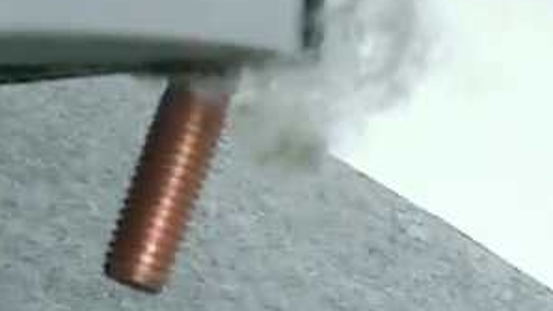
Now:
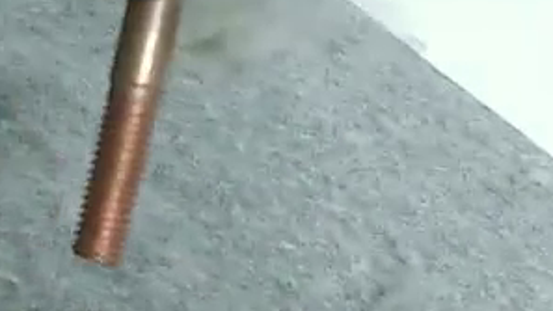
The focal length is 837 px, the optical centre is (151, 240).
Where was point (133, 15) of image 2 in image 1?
moved
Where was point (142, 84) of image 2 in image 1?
moved
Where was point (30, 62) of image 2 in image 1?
out of view
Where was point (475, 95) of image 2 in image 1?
[350, 165]
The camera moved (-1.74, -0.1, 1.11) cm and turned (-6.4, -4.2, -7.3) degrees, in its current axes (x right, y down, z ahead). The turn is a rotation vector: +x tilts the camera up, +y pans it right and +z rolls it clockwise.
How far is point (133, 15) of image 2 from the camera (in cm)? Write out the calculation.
Same point in image 1: it moved, so can't triangulate
Depth: about 13.4 cm
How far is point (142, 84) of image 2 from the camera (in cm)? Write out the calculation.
Same point in image 1: it moved, so can't triangulate
Depth: about 13.5 cm
